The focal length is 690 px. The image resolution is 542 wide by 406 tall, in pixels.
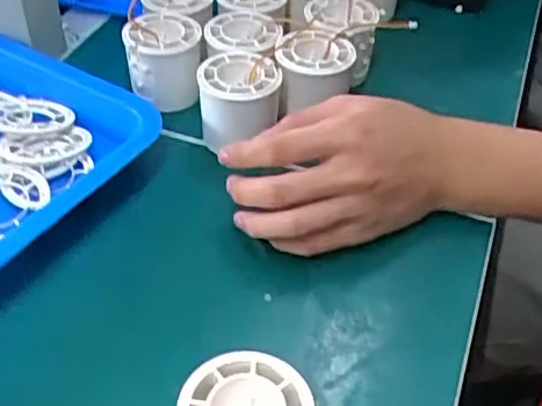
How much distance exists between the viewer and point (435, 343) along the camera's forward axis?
370 mm

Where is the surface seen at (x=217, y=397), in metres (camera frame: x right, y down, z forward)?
(-0.022, 0.081, 0.288)

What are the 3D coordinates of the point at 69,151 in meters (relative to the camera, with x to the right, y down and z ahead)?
(-0.130, -0.033, 0.444)

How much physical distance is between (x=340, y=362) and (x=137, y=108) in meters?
0.216

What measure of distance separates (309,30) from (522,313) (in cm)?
34.4

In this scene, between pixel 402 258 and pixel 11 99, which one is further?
pixel 11 99

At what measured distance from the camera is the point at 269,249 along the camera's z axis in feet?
1.327

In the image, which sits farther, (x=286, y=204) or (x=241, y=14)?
(x=241, y=14)

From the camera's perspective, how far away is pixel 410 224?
1.382ft

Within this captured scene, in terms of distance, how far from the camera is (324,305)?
1.250 feet

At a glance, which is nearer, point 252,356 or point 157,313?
point 252,356

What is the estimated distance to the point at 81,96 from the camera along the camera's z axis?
18.43 inches

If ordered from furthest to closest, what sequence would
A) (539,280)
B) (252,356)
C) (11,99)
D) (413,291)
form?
1. (539,280)
2. (11,99)
3. (413,291)
4. (252,356)

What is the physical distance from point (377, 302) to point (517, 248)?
0.855ft

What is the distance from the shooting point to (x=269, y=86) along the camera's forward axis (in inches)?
17.29

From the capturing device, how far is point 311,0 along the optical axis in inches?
20.31

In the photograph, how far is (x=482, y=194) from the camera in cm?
41.9

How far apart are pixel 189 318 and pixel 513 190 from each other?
20.8 cm

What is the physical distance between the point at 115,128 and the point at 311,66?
0.138 metres

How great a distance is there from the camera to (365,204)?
38.6 centimetres

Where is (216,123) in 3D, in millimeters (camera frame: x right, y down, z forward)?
(-35, -52, 448)

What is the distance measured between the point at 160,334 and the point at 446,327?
0.533ft

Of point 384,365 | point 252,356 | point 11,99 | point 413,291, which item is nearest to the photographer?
point 252,356
